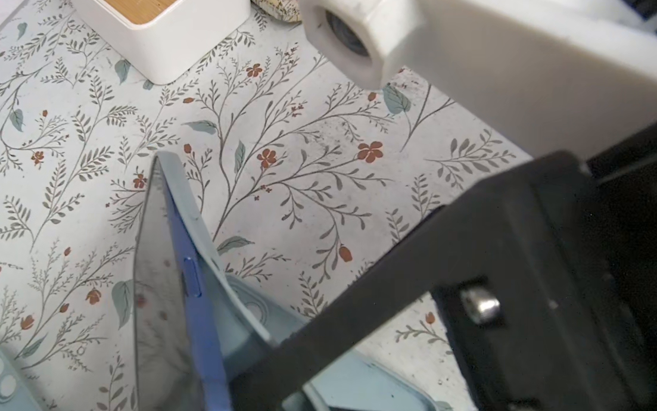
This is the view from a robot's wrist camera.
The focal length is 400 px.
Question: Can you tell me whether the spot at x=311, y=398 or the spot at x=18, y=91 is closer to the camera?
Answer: The spot at x=311, y=398

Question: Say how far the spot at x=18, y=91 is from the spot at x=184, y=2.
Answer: 0.209 m

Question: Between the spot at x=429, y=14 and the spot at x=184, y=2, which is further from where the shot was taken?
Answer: The spot at x=184, y=2

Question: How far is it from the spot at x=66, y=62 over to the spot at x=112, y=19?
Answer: 0.104 m

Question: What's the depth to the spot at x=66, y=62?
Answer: 0.374 m

